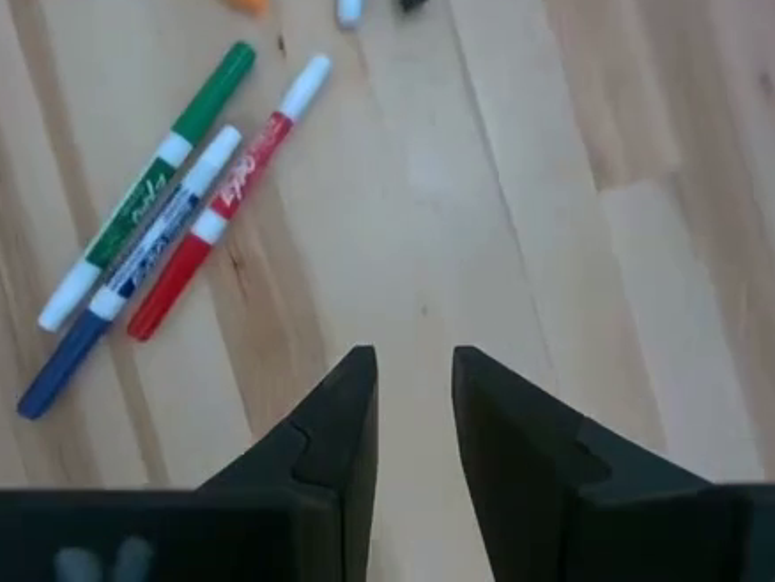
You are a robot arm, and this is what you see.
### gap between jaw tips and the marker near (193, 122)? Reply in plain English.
About 15.7 cm from the marker near (193, 122).

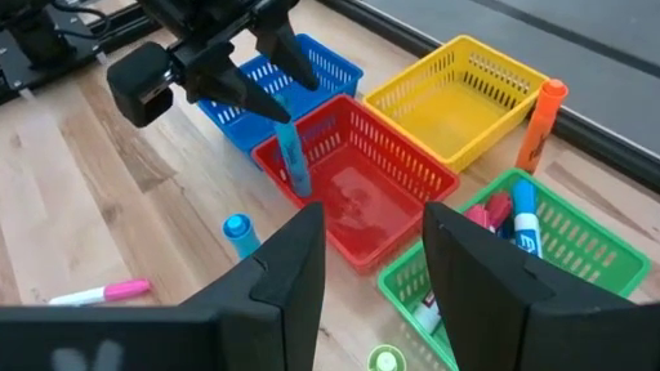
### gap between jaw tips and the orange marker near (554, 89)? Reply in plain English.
About 25.4 cm from the orange marker near (554, 89).

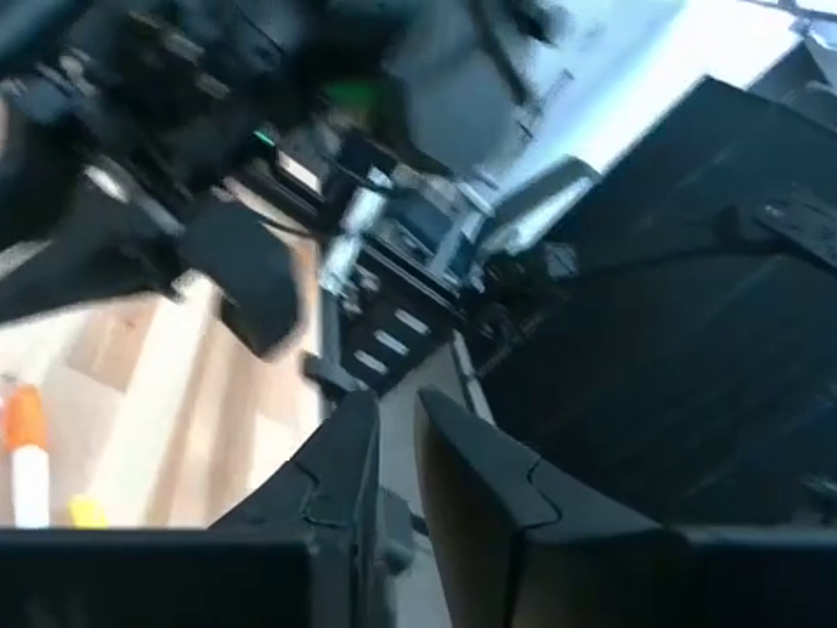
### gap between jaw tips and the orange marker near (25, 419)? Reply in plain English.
About 23.0 cm from the orange marker near (25, 419).

